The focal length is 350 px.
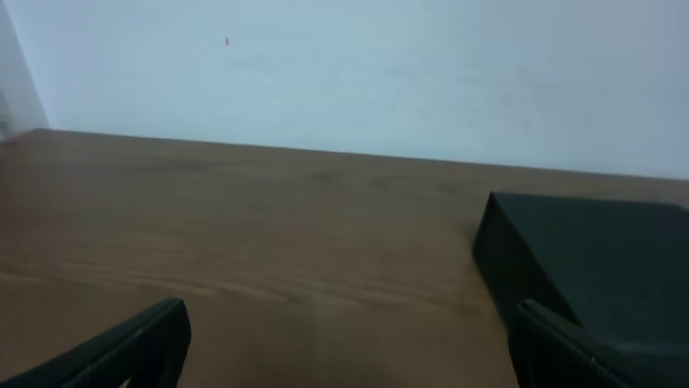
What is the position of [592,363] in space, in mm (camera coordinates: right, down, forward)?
(45, 31, 64)

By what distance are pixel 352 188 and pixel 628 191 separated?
45.6 cm

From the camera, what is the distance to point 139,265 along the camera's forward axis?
0.348m

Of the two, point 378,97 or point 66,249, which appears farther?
point 378,97

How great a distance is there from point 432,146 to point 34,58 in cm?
69.2

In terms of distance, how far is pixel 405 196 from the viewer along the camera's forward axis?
19.78 inches

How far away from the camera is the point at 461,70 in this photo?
558mm

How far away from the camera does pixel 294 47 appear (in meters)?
0.553

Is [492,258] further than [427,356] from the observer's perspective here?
Yes

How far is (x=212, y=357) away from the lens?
26.8cm

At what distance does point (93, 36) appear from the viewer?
0.560 metres

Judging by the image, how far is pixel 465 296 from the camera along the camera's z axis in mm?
342

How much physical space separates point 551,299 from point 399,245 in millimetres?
179

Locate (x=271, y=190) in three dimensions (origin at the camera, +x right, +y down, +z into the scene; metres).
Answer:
(-0.107, -0.007, 0.492)

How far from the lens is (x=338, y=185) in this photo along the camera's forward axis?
51.8 centimetres

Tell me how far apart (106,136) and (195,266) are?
0.425m

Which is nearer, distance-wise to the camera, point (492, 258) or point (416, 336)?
point (416, 336)
